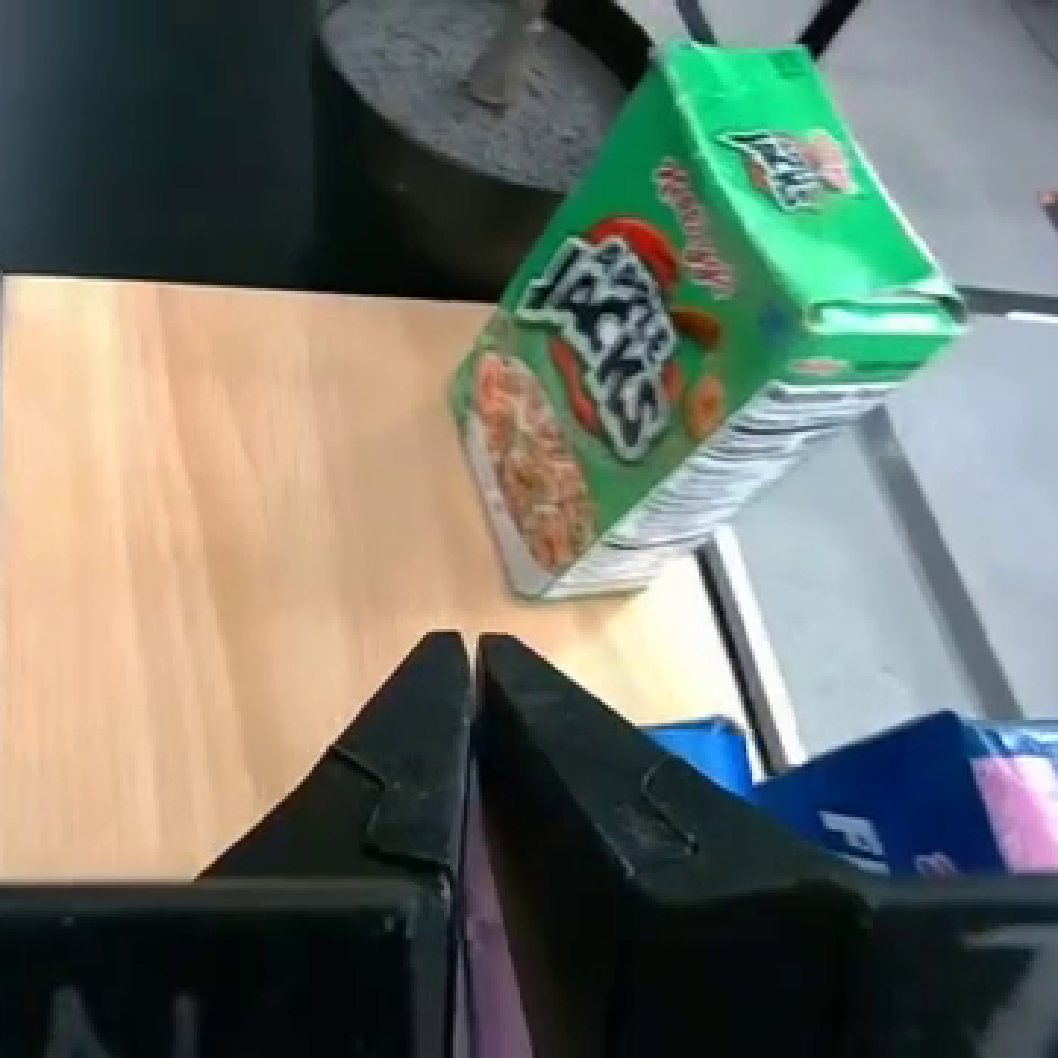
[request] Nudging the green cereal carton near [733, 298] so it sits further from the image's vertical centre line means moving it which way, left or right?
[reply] Right.
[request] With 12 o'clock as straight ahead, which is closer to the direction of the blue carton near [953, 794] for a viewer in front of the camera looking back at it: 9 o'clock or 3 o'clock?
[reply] 9 o'clock.
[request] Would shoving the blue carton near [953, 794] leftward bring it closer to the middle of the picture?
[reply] Yes.
